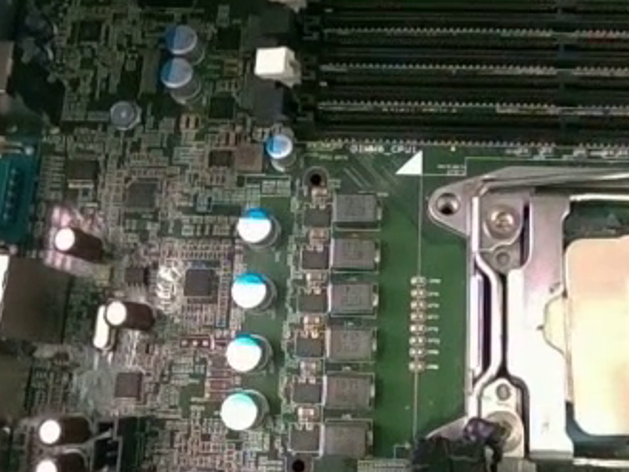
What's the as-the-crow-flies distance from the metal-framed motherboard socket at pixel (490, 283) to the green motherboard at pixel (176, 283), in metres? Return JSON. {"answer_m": 0.075}
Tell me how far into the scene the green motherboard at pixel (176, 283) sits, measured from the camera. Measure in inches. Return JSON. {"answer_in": 7.4}
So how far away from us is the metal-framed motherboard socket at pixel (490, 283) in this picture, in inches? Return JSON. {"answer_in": 6.8}
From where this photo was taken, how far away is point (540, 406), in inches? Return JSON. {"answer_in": 6.4}
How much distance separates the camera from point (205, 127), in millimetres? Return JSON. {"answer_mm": 195}
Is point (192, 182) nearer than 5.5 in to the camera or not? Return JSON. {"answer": false}
